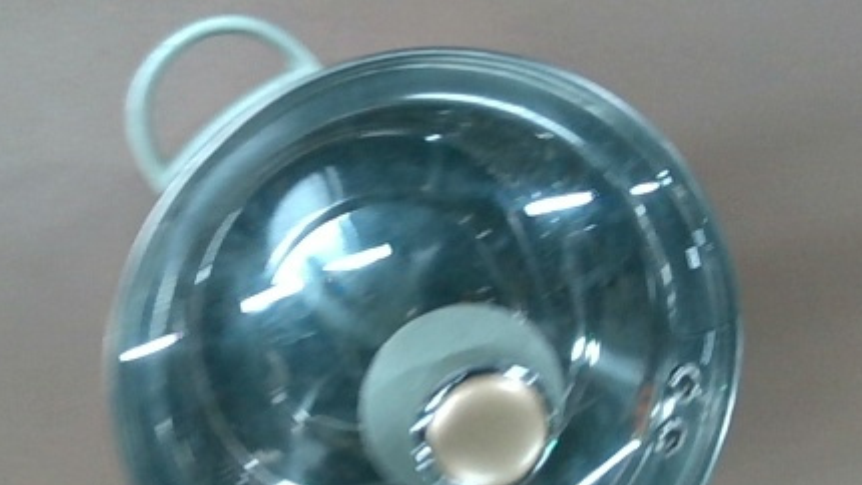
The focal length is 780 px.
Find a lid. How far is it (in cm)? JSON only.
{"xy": [425, 333], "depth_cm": 24.5}
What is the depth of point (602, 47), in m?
0.408
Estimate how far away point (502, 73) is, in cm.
26.1
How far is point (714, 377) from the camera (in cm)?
29.0
